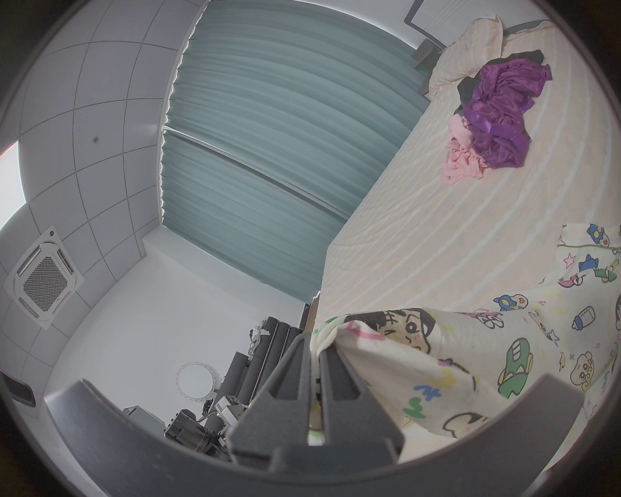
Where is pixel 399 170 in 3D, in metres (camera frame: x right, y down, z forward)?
(0.524, -0.459, 0.847)

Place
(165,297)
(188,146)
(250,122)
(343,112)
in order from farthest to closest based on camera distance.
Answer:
(165,297) > (188,146) > (250,122) > (343,112)

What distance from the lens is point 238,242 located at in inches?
88.06

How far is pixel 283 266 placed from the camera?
2.34 m

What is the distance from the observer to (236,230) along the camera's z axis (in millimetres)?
2117

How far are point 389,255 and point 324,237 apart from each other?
1.35 m

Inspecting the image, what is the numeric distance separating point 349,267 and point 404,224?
0.40m

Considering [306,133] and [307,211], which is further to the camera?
[307,211]

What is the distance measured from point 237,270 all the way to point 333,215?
1.78 m

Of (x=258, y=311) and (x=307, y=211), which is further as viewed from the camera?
(x=258, y=311)

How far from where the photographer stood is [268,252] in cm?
224.4

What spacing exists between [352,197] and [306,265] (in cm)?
109.0

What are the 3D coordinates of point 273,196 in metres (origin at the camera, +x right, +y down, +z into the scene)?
(-0.399, -0.567, 1.759)

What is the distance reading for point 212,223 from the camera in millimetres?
2131

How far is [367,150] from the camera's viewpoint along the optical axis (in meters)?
1.32

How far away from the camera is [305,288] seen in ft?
8.28

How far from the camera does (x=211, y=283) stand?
222.3 centimetres

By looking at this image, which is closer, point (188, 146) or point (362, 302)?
point (362, 302)

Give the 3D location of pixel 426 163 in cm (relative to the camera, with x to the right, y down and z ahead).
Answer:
(51.7, -38.0, 59.8)

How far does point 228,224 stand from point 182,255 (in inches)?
40.76

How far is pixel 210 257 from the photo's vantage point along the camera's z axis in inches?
96.66

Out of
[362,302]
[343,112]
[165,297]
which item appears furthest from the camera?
[165,297]

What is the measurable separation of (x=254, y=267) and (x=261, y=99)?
2.13m
